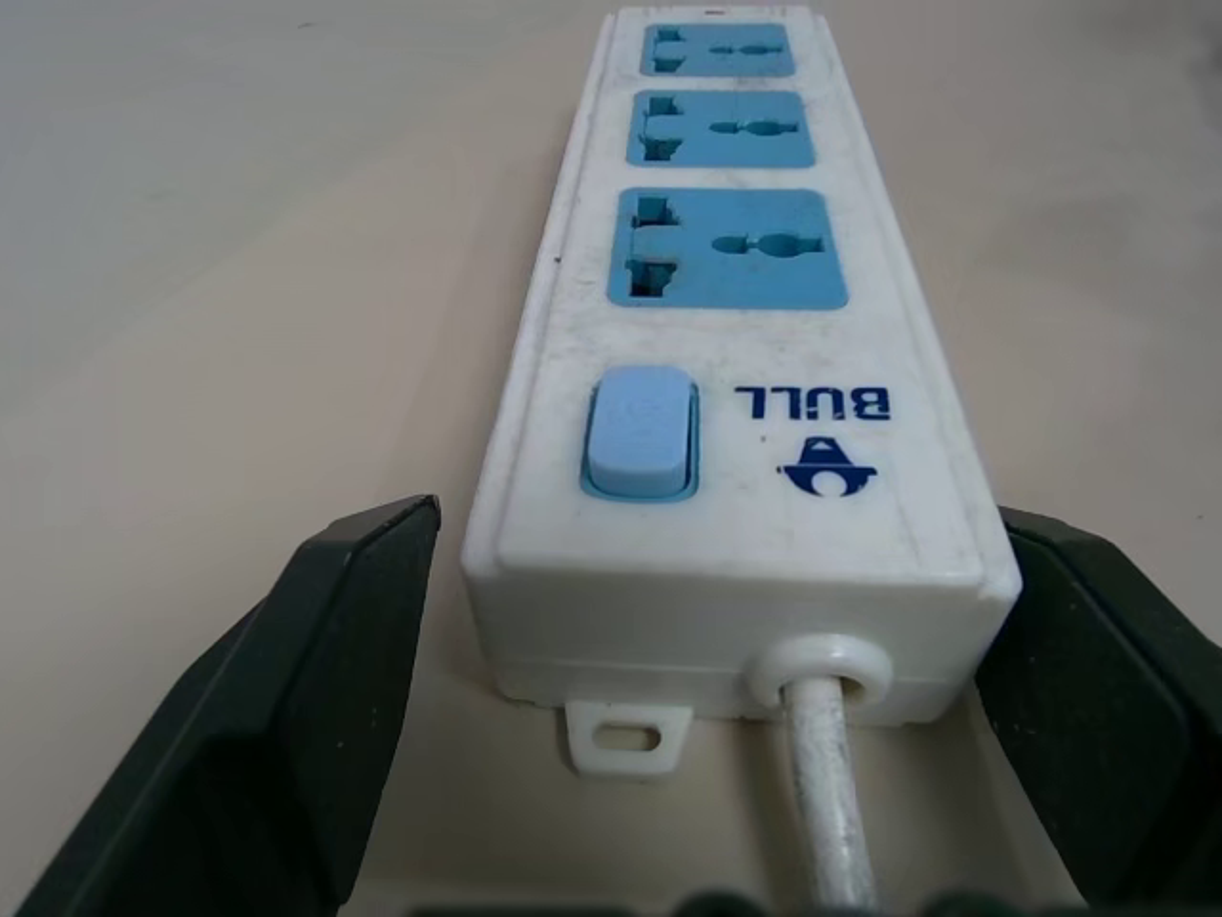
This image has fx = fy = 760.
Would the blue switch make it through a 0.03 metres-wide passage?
yes
